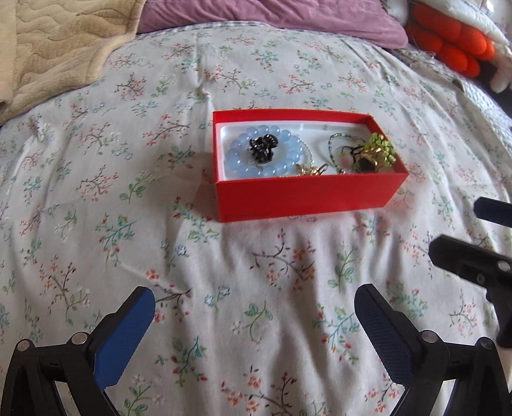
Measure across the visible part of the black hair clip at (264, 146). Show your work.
Real span ≈ 2.4 cm
Opposite edges: (261, 136), (269, 161)
Span in the image = √((269 - 261)² + (161 - 136)²) = 26 px
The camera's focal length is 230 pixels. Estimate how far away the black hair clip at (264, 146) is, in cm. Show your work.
Distance from the camera = focal length × real span / span in the image = 230 × 2.4 / 26 = 21.2 cm
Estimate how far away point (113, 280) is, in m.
0.17
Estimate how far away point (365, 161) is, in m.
0.21
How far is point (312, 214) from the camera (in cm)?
22.4
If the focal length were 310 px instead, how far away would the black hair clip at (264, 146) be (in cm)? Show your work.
Distance from the camera = focal length × real span / span in the image = 310 × 2.4 / 26 = 28.6 cm
